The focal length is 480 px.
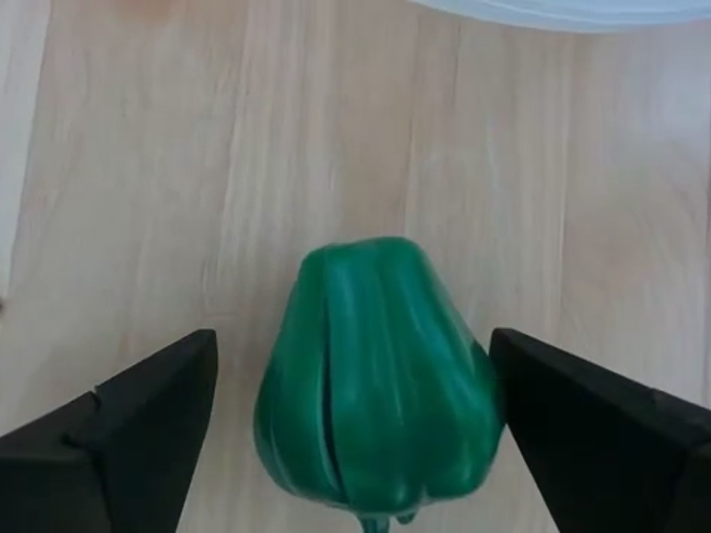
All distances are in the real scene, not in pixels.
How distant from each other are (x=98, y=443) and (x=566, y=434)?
2.88 inches

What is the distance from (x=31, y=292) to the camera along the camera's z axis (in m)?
0.10

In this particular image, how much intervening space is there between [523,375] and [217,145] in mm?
88

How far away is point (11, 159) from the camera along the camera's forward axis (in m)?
0.11

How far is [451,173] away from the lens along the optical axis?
0.13m

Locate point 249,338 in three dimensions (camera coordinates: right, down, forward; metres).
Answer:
(-0.026, 0.018, 0.116)

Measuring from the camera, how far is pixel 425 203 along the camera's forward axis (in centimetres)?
13.0

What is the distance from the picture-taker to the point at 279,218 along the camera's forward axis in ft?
0.40

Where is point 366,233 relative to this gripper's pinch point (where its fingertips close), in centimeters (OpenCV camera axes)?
(0.2, -2.9, 1.5)

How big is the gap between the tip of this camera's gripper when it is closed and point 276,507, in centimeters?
4.3

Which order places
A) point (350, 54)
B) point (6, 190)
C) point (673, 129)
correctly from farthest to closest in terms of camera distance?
point (673, 129), point (350, 54), point (6, 190)

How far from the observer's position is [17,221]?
0.11m

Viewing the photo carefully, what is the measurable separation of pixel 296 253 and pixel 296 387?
4.2 centimetres

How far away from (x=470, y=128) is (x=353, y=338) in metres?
0.07

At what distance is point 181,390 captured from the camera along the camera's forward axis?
83 millimetres

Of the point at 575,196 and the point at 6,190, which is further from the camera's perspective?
the point at 575,196

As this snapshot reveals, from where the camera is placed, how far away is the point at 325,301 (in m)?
0.09

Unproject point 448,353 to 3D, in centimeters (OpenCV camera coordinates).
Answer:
(1.7, 1.6, 9.2)

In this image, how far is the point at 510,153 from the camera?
0.451ft

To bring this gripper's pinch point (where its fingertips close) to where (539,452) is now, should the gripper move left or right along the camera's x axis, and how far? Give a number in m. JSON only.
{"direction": "right", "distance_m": 0.033}

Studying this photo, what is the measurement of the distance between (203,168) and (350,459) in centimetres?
7.7

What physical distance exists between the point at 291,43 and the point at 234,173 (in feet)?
0.13

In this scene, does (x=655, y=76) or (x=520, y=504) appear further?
(x=655, y=76)

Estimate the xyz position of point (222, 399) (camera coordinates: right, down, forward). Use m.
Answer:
(-0.032, 0.032, 0.114)

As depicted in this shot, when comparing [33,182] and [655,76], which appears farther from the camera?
[655,76]

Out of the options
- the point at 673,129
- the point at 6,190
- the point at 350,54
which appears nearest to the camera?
the point at 6,190

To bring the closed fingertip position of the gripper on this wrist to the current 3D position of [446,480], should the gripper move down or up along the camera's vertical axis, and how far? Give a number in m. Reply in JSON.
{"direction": "down", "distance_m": 0.018}
